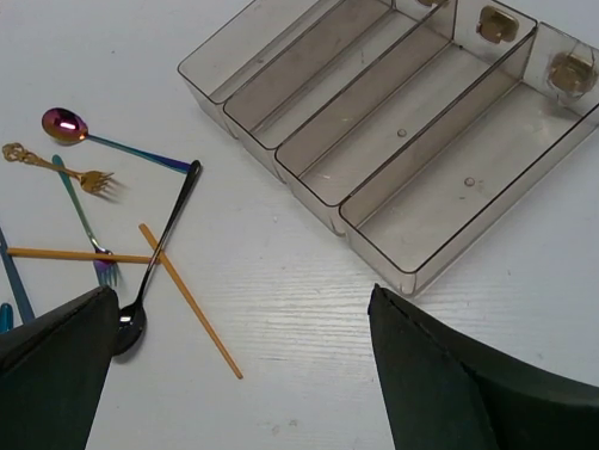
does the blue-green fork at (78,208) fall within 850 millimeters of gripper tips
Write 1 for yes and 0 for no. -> 1
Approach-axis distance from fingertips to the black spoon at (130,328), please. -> The black spoon at (130,328): 0.127 meters.
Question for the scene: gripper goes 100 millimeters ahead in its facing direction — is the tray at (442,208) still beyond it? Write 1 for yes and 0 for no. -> 1
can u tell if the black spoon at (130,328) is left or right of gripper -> Left.
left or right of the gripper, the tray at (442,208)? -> Should be right.
